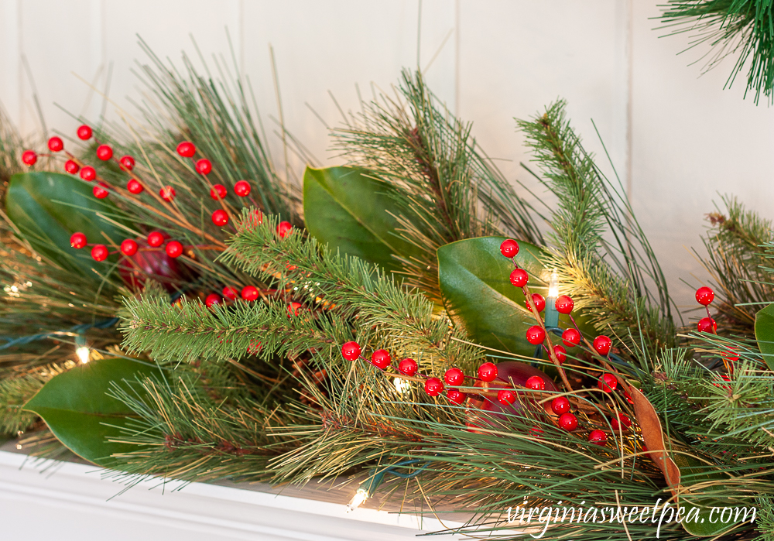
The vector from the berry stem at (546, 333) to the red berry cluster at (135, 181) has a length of 36.5 cm.
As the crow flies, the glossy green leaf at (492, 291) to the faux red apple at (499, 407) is 9.4 cm.
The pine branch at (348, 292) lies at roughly 47.6 cm from the camera.
